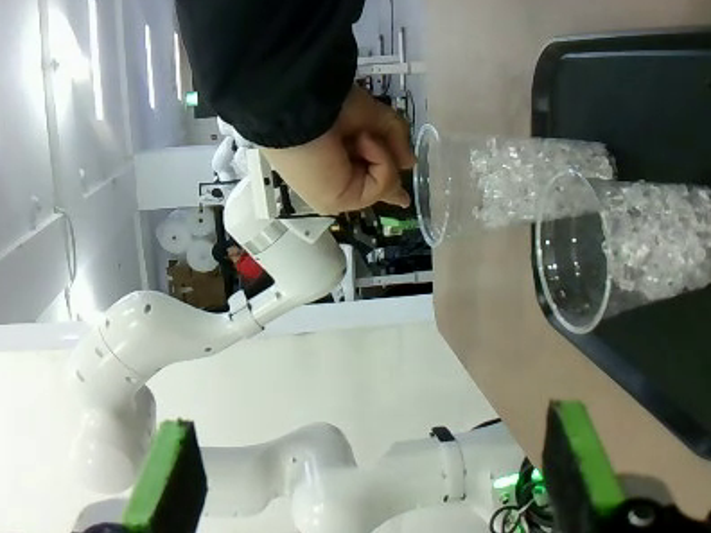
3D dist pixel [279, 410] to pixel [54, 424] (mm) = 407
pixel [358, 343] depth estimate (mm) = 1117
real distance pixel [358, 343] to pixel [580, 453] (mm) = 1000
pixel [27, 447] distance from lens (mm) = 1070
farther item, pixel [580, 453] vs pixel [674, 253] = pixel [674, 253]
farther from lens, pixel [485, 151] or pixel [279, 410] = pixel [279, 410]
camera range to pixel [54, 424] (mm) = 1066
